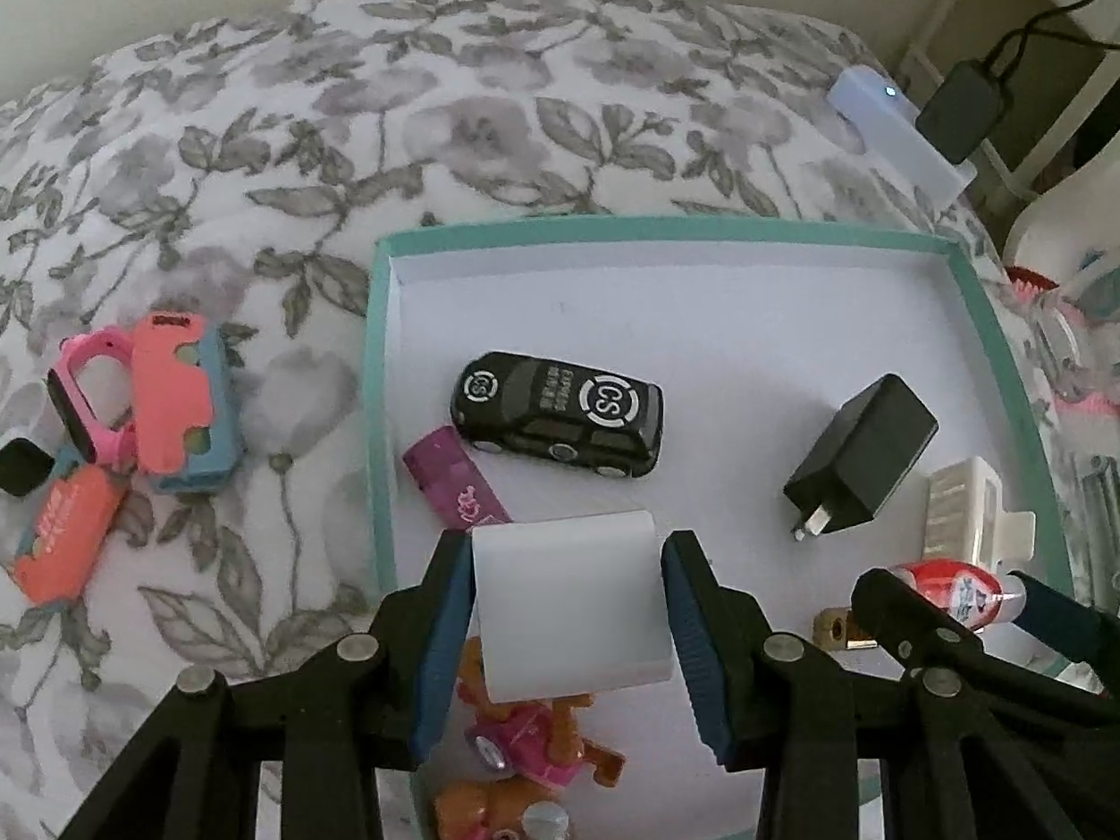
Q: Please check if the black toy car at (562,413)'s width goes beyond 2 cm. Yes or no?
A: yes
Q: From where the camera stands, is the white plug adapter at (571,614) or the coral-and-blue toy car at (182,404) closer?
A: Going with the white plug adapter.
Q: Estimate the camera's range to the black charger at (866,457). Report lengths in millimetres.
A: Looks like 165 mm.
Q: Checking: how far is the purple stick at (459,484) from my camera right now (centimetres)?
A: That's 17.7 cm.
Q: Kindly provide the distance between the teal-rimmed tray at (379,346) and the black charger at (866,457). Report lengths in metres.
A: It comes to 0.169 m.
